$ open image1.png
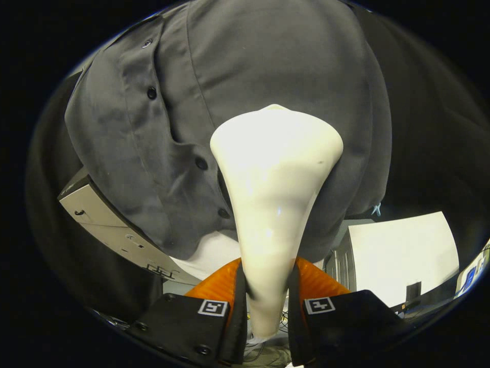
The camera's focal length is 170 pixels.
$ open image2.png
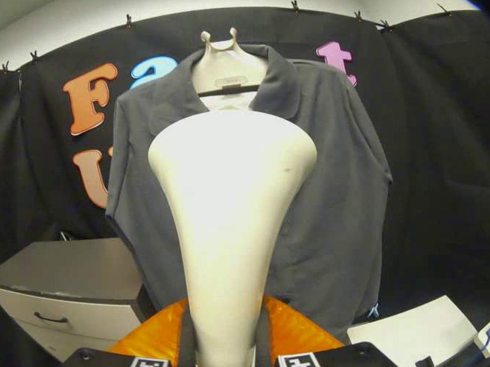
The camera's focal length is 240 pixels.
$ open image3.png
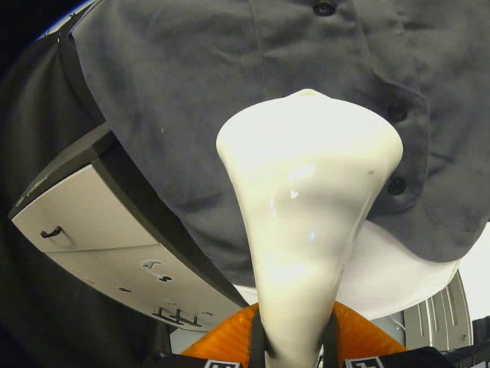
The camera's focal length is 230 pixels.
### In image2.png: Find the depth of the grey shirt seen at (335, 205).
Looking through the camera, the grey shirt seen at (335, 205) is about 34.4 cm away.

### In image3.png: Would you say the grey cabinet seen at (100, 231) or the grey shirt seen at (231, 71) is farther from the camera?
Seen from the camera, of the grey cabinet seen at (100, 231) and the grey shirt seen at (231, 71) the further one is the grey cabinet.

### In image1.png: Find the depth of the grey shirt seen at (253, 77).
Relative to the camera, the grey shirt seen at (253, 77) sits at a depth of 10.3 cm.

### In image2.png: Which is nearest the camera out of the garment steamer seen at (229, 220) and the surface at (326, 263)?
Of the two, the garment steamer seen at (229, 220) and the surface at (326, 263), the one nearest the camera is the garment steamer seen at (229, 220).

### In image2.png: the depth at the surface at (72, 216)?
The distance between the lens and the surface at (72, 216) is 98.7 cm.

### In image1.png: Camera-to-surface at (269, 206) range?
The surface at (269, 206) lies at roughly 10.8 cm from the camera.

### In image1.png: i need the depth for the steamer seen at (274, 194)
The distance from the camera to the steamer seen at (274, 194) comes out to 10.8 cm.

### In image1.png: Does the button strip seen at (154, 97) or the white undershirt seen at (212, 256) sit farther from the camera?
Looking at the button strip seen at (154, 97) and the white undershirt seen at (212, 256), the one further back is the white undershirt.

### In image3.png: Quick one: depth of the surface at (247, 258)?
The camera is separated from the surface at (247, 258) by 23.7 cm.

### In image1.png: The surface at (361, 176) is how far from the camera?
Measured from the camera, the surface at (361, 176) is 13.5 cm away.

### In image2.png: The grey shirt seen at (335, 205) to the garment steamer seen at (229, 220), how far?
distance from the grey shirt seen at (335, 205) to the garment steamer seen at (229, 220) is roughly 27.8 cm

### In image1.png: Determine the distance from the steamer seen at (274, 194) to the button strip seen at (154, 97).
The real-world distance between the steamer seen at (274, 194) and the button strip seen at (154, 97) is approximately 15.7 cm.

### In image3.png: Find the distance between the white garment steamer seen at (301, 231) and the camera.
Relative to the camera, the white garment steamer seen at (301, 231) sits at a depth of 10.5 cm.

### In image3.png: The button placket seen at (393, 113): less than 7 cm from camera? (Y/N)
N

